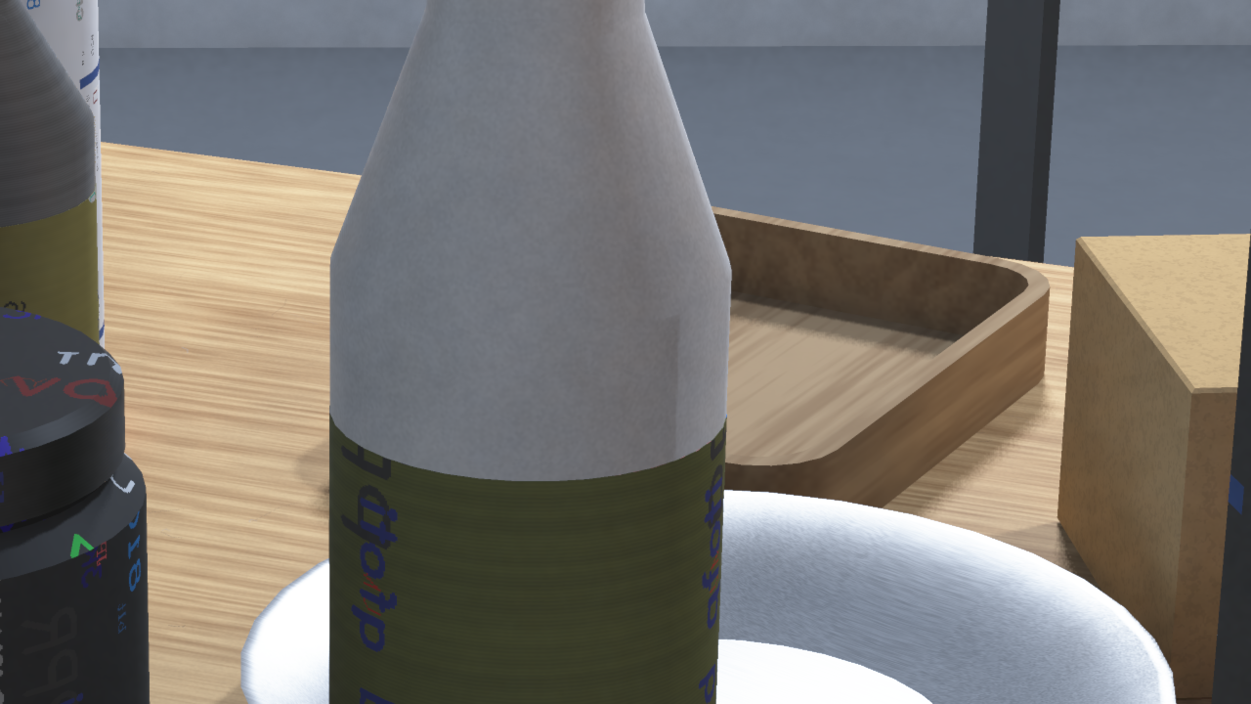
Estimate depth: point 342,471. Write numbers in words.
Fifty-nine centimetres
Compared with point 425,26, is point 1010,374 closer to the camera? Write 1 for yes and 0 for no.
0
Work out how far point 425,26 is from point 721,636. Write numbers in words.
Twenty-five centimetres
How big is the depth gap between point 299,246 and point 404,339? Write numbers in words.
Forty-six centimetres
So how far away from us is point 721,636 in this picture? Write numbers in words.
Eighty centimetres
